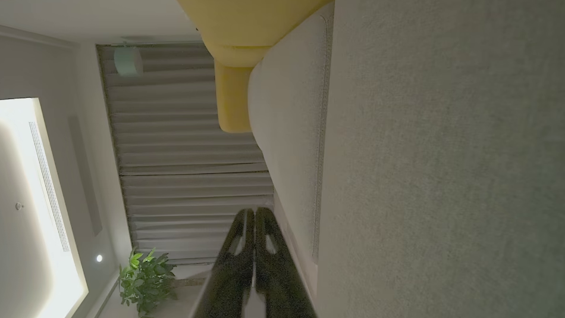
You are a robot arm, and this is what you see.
Which one is less deep in the scene, the spot at pixel (84,309) or the spot at pixel (150,231)?
[A] the spot at pixel (150,231)
[B] the spot at pixel (84,309)
-> B
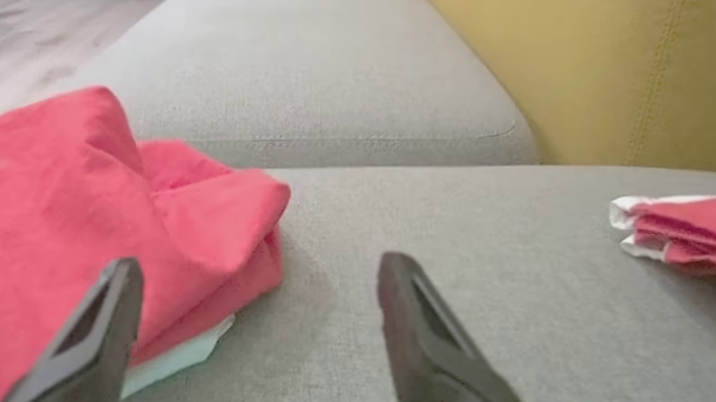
Which one is less deep in the scene, the spot at pixel (533,77) or the spot at pixel (361,316)?
[A] the spot at pixel (533,77)
[B] the spot at pixel (361,316)
-> B
